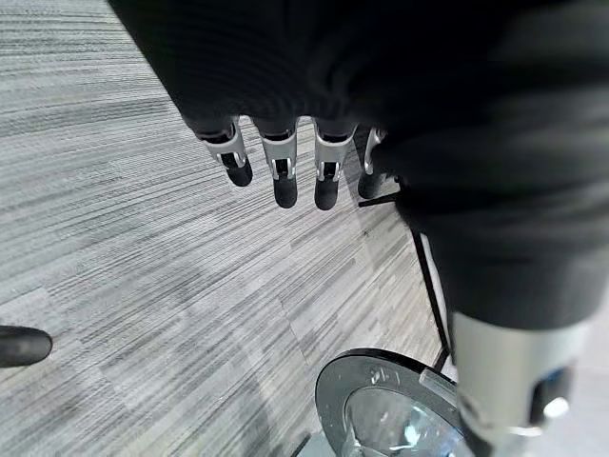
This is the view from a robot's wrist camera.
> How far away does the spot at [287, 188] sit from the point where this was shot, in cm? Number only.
18.8
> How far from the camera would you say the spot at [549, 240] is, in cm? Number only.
5.4
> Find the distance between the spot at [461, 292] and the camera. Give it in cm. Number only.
7.0
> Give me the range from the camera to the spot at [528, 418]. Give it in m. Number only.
0.080
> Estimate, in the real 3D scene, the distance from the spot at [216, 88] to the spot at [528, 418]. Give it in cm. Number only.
11.8
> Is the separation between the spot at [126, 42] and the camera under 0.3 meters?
No.
